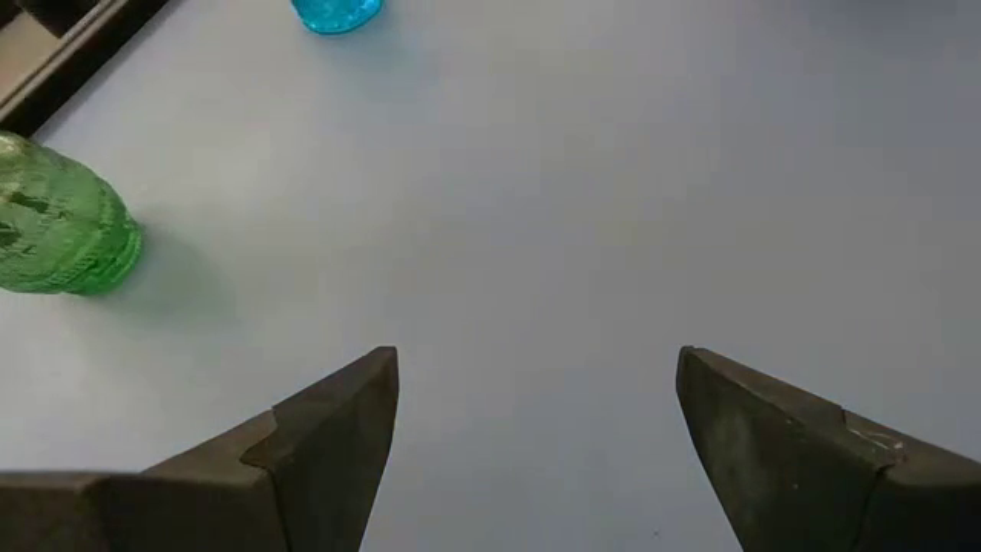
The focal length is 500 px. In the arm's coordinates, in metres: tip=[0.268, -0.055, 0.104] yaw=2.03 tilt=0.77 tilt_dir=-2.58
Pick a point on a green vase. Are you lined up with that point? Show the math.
Green vase: at (69, 230)
Where the gripper would land if lowered vertically: (548, 432)
Offset right in the image: about -0.229 m
Offset up in the image: about 0.094 m
Image right, in the arm's axes = (cos(yaw), sin(yaw)) = (cos(2.03), sin(2.03)) = (-0.443, 0.896)
Image up, in the arm's axes = (-sin(yaw), cos(yaw)) = (-0.896, -0.443)
Move = offset right * image right + offset up * image up = -0.229 * (-0.443, 0.896) + 0.094 * (-0.896, -0.443) = (0.017, -0.247) m
New position = tip + move = (0.268, -0.055) + (0.017, -0.247) = (0.285, -0.302) m
Length of the move = sqrt(0.017^2 + (-0.247)^2) = 0.248 m
Lined up (within 0.02 m)? 0.248 >= 0.02, so no
